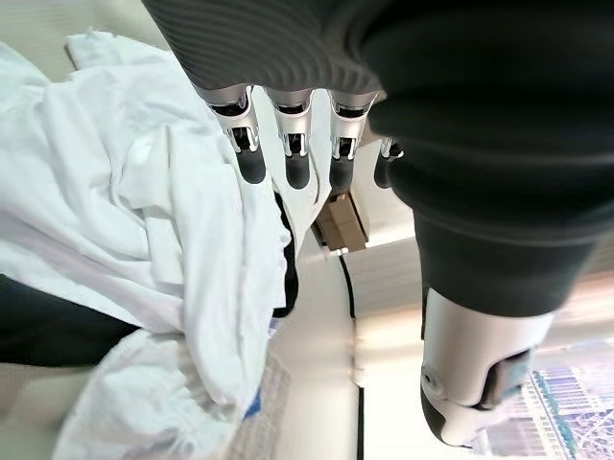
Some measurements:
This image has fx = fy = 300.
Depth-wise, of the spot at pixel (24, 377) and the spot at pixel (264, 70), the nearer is the spot at pixel (264, 70).
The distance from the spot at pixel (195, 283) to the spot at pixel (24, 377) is 14.2 cm.
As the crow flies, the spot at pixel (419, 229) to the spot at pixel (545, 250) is 2.1 cm.
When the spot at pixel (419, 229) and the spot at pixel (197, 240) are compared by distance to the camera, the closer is the spot at pixel (419, 229).
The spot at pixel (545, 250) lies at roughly 4.8 cm from the camera.
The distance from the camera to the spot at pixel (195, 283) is 26.5 cm.
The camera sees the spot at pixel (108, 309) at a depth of 24.2 cm.
